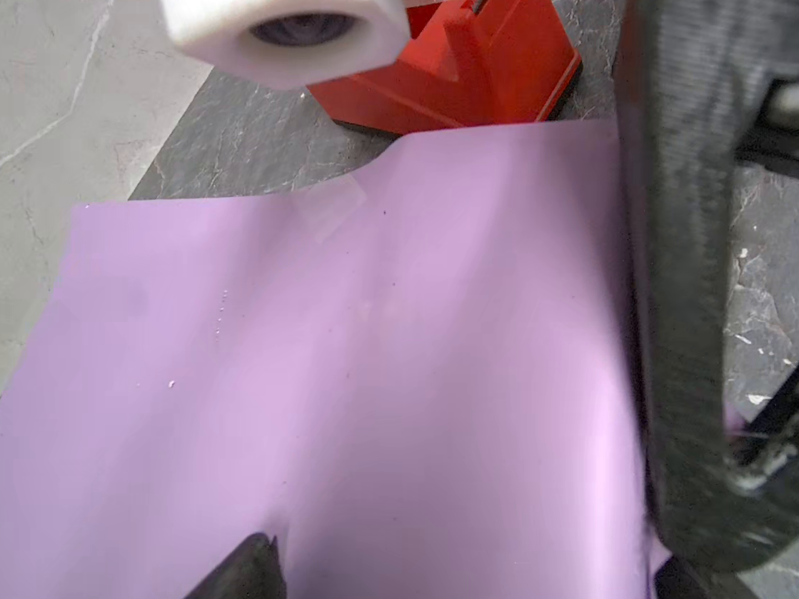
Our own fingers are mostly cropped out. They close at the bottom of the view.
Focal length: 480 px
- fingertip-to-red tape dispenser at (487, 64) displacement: 0.4 inches right, then 3.1 inches up, then 5.8 inches forward
